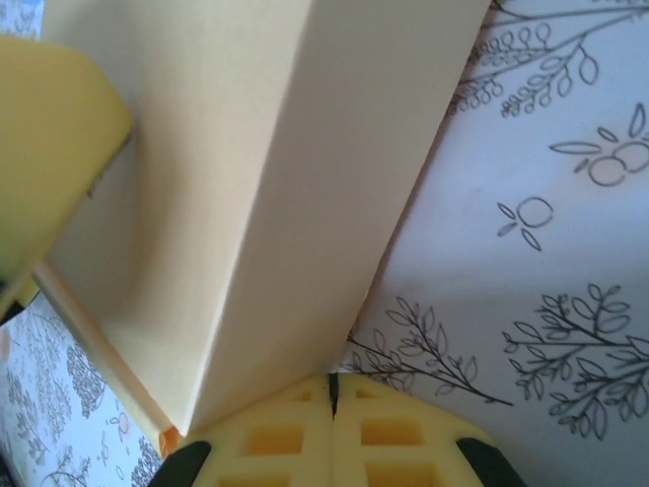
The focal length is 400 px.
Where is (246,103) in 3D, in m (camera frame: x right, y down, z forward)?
(-0.012, -0.021, 0.058)

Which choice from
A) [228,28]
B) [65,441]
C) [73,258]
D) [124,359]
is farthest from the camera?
[65,441]

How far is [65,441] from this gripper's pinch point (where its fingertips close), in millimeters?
212

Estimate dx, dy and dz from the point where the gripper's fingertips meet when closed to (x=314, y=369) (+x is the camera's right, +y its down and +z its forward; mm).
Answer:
(-4, -7, -5)

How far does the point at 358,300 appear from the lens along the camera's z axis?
8.9 cm

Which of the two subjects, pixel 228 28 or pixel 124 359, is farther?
pixel 124 359

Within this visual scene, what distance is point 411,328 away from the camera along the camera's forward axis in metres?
0.087

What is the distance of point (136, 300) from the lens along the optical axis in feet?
0.263

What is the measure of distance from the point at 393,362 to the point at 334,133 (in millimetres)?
54

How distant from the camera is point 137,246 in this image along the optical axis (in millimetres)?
80

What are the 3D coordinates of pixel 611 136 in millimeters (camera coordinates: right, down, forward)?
(47, -18, 65)

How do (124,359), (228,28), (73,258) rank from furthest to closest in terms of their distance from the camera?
(73,258)
(124,359)
(228,28)

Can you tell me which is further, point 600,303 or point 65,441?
point 65,441

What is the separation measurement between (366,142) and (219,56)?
0.027 meters

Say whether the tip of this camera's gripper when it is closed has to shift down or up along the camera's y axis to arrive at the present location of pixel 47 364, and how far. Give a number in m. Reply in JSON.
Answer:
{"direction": "down", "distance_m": 0.041}

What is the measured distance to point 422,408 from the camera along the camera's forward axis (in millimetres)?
73

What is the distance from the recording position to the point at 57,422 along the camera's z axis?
0.232 meters

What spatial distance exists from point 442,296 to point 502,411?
2.4cm

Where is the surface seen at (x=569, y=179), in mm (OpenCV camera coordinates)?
(43, -11, 69)

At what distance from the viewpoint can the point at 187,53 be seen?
6.9cm

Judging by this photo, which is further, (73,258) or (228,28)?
(73,258)

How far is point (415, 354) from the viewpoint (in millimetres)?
86

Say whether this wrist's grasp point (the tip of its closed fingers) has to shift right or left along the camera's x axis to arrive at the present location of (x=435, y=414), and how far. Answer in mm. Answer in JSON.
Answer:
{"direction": "right", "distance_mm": 18}

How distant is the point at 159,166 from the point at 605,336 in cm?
8.4

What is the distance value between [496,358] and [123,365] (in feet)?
0.249

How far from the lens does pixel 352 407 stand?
0.073 metres

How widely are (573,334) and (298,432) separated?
2.00 inches
